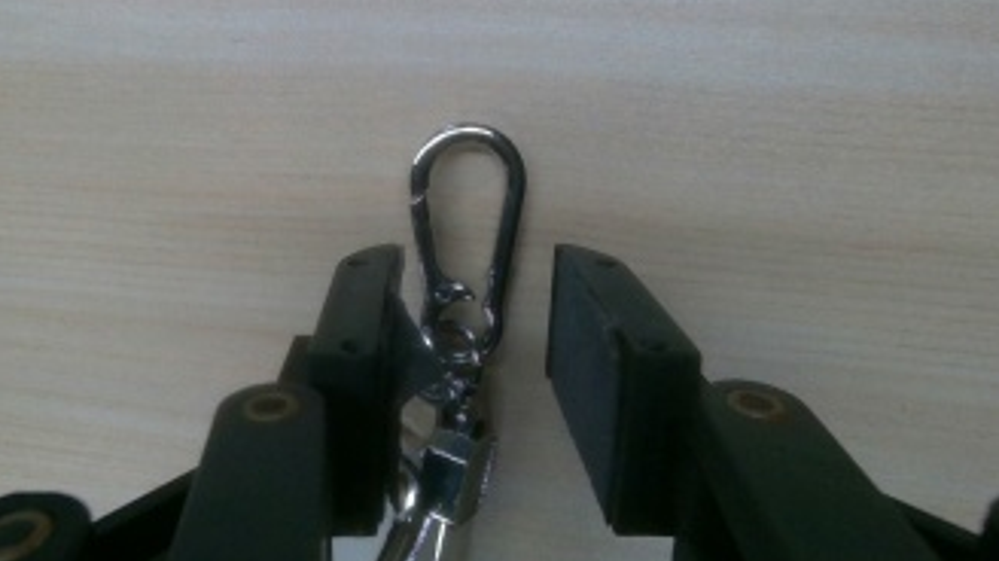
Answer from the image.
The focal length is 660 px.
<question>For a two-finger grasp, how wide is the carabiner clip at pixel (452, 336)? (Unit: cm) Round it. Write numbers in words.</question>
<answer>Two centimetres.</answer>
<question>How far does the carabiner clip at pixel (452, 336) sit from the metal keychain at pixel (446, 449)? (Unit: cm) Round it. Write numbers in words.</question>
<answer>Two centimetres.</answer>
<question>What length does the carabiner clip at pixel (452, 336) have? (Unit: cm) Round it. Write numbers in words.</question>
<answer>Five centimetres.</answer>
